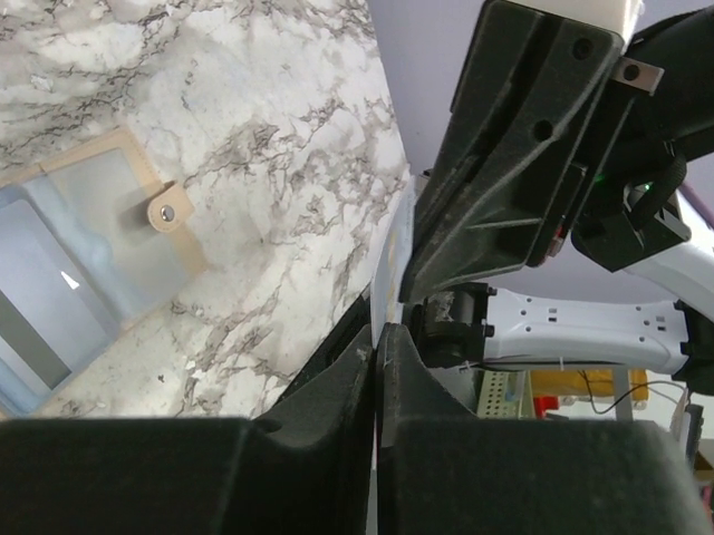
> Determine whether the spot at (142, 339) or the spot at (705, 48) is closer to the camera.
the spot at (705, 48)
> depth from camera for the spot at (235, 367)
390 millimeters
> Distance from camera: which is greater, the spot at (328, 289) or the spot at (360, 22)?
the spot at (360, 22)
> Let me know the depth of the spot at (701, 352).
417 millimeters
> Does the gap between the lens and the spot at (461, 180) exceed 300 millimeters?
no
